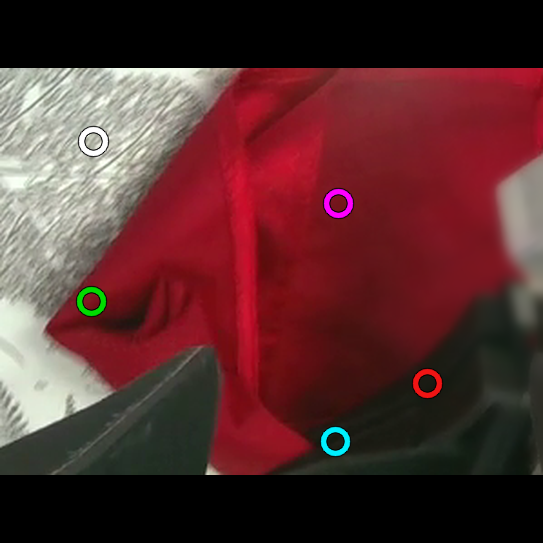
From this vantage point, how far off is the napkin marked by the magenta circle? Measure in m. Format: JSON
{"value_m": 0.283}
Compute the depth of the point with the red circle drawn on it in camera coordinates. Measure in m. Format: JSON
{"value_m": 0.257}
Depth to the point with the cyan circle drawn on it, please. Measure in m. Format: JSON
{"value_m": 0.277}
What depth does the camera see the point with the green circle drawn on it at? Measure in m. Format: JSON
{"value_m": 0.239}
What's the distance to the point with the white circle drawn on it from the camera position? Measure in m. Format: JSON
{"value_m": 0.236}
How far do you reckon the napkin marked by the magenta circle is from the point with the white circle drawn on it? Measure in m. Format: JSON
{"value_m": 0.096}
